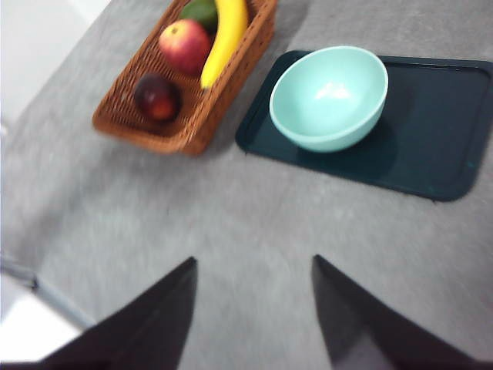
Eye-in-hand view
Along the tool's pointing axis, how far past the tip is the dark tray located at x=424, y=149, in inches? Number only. 8.9
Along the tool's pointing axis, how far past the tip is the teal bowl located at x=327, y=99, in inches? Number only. 12.3
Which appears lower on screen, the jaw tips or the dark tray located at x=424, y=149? the jaw tips
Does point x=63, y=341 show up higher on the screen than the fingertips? no
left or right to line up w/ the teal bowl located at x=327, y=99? right
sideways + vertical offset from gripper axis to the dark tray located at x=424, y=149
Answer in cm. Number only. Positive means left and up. (-16.8, -2.0)
